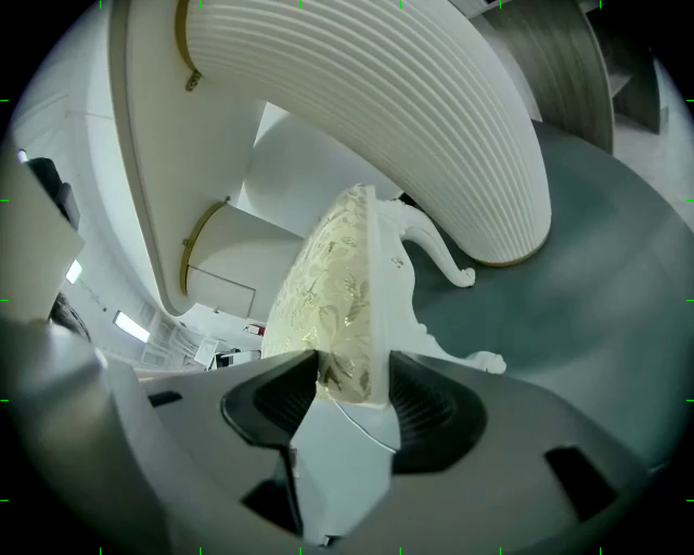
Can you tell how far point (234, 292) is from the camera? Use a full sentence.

From where the picture was taken, point (234, 292) is about 0.435 meters away.

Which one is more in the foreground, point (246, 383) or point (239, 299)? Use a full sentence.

Measured from the camera, the closer of point (246, 383) and point (239, 299) is point (246, 383).

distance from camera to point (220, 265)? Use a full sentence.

Point (220, 265) sits 0.413 meters from the camera.

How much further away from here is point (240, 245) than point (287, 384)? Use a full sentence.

Compared with point (287, 384), point (240, 245) is farther from the lens by 0.385 meters.

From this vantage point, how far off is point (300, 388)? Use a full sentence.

The distance between the lens and point (300, 388) is 0.079 meters.

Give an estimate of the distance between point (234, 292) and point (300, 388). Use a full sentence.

Point (234, 292) and point (300, 388) sit about 0.476 meters from each other.

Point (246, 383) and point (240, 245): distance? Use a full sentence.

In the real scene, point (246, 383) and point (240, 245) are separated by 0.517 meters, point to point.

